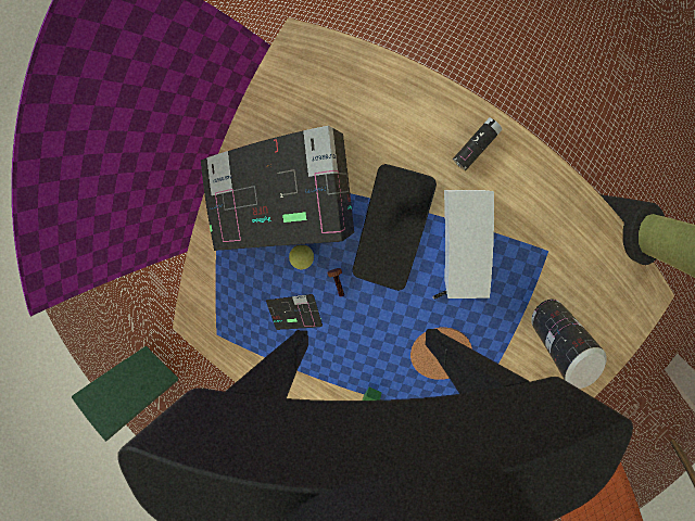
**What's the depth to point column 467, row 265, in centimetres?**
27.3 cm

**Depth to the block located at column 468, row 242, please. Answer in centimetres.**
26.7 cm

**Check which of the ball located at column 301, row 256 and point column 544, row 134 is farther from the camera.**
point column 544, row 134

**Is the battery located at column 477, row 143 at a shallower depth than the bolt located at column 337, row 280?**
yes

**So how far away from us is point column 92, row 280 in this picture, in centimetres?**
45.9 cm

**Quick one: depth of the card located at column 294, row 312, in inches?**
16.4 in

